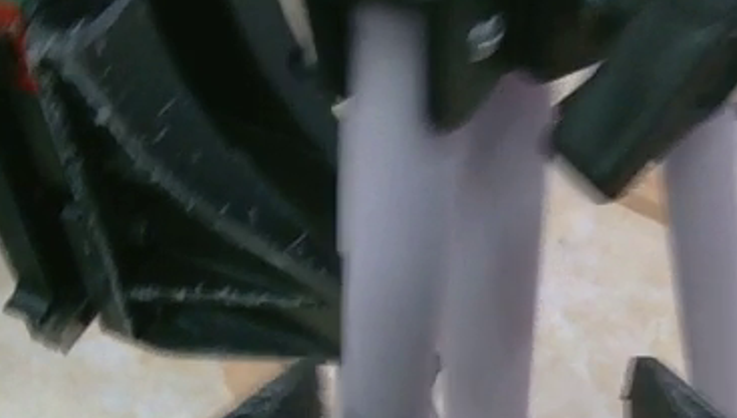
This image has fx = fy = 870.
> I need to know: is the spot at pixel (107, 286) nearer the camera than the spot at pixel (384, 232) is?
No
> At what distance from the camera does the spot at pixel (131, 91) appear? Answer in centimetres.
17.4cm
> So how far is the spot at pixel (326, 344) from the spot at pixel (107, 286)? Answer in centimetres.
5.2cm
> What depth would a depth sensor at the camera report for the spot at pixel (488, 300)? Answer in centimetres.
17.1cm
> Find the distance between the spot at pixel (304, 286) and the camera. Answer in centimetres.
20.2cm
